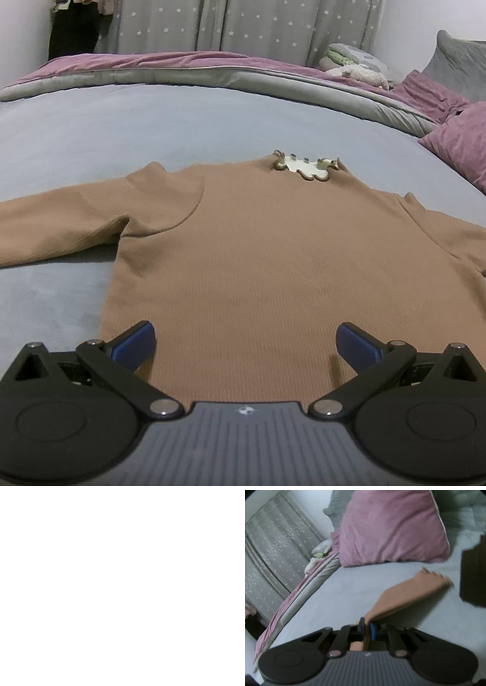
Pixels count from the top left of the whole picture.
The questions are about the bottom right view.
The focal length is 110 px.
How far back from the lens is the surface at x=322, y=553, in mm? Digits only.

1437

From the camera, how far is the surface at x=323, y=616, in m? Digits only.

0.343

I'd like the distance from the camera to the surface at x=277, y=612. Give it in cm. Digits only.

70.9

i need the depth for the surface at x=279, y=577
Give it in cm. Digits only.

166.2

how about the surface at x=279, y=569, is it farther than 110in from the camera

no

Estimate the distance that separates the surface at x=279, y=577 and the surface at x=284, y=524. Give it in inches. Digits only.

43.2

